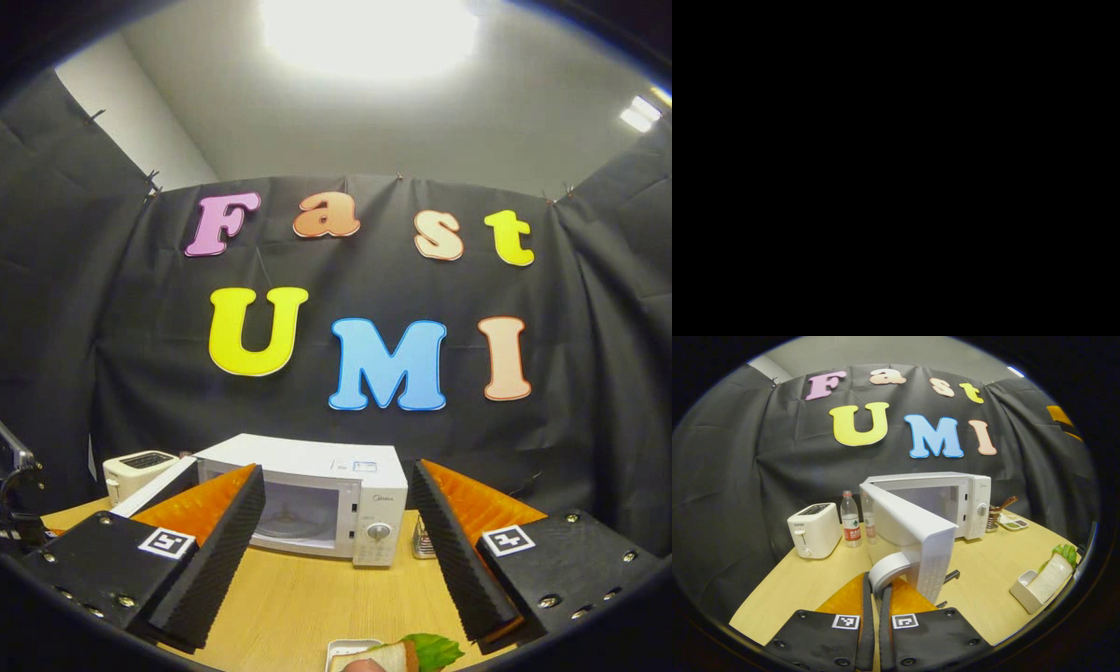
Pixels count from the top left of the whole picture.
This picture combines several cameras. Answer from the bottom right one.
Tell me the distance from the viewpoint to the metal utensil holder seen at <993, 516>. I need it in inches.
Estimated at 22.3 inches.
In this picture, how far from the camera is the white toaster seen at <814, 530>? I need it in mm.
Roughly 430 millimetres from the viewpoint.
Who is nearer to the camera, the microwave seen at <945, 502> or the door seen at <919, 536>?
Closer: the door
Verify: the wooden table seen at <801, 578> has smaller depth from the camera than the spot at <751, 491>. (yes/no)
yes
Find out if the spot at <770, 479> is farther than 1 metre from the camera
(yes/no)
no
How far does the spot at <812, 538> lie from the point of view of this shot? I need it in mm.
The spot at <812, 538> sits about 429 millimetres away.
